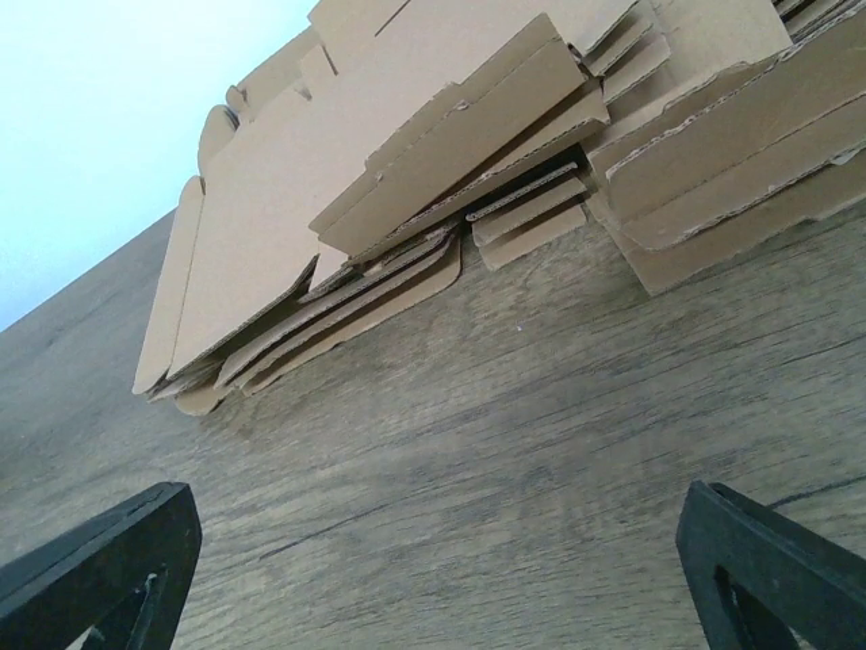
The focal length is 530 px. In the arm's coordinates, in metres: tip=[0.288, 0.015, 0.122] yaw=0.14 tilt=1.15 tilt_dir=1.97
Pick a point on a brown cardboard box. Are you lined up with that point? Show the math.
Brown cardboard box: pixel (831, 190)
Spot straight below the gripper: (608, 607)
Offset right in the image ≈ 0.111 m
Offset up in the image ≈ 0.129 m
Image right, in the arm's axes = (cos(yaw), sin(yaw)) = (cos(0.14), sin(0.14)) = (0.990, 0.140)
Image up, in the arm's axes = (-sin(yaw), cos(yaw)) = (-0.140, 0.990)
Move = offset right × image right + offset up × image up = 0.111 × (0.990, 0.140) + 0.129 × (-0.140, 0.990) = (0.092, 0.143) m
Target = tip + move = (0.288, 0.015) + (0.092, 0.143) = (0.380, 0.158) m
Length of the move = √(0.092² + 0.143²) = 0.170 m
Lined up (within 0.02 m)? 0.170 ≥ 0.02, so no
